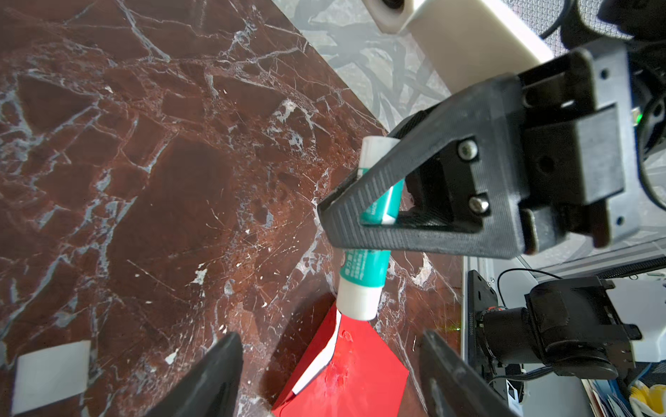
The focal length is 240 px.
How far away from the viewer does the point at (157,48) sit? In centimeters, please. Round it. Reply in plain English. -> The distance from the camera to the point at (157,48) is 24 centimeters.
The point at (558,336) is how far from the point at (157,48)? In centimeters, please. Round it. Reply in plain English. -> A string stretched from the point at (157,48) to the point at (558,336) would measure 51 centimeters.
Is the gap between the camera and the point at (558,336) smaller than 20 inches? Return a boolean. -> true
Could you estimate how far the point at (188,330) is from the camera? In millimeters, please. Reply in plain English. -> Relative to the camera, the point at (188,330) sits at a depth of 162 millimeters.
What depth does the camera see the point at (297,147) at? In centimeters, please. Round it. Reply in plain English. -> The point at (297,147) appears at a camera distance of 31 centimeters.
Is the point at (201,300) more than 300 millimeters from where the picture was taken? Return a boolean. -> false
